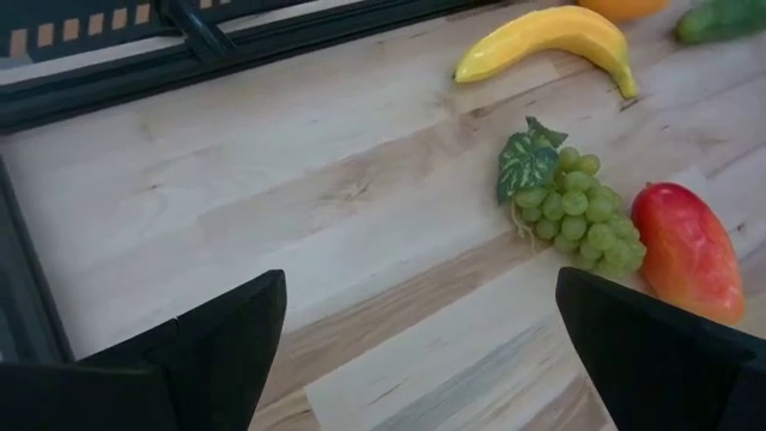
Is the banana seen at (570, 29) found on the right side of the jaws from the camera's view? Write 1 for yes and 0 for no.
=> 1
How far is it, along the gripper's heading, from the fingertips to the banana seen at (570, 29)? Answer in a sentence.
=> The banana seen at (570, 29) lies ahead of the gripper tips, along the gripper axis, by 29 cm.
